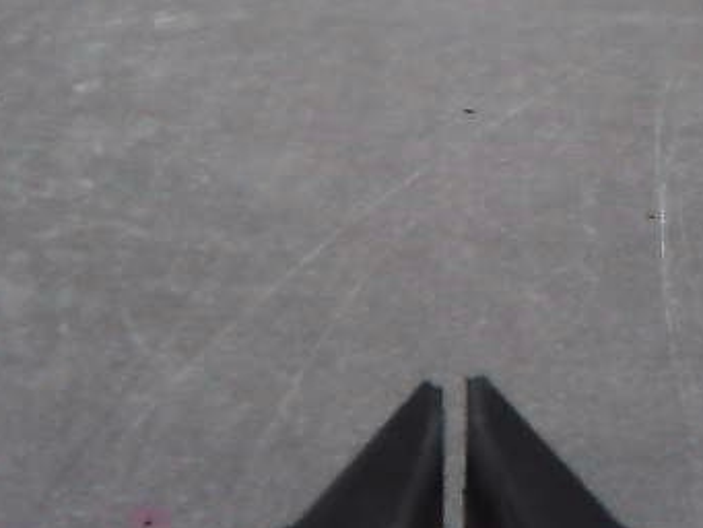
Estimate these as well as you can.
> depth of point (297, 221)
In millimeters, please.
I'd say 374 mm.
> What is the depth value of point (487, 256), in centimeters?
Looks like 35.3 cm.
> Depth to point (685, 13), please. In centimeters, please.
The depth is 55.9 cm.
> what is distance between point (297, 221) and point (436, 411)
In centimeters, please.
I get 26.1 cm.
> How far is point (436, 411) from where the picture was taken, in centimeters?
Depth: 11.7 cm.
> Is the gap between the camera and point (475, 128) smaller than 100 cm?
Yes.
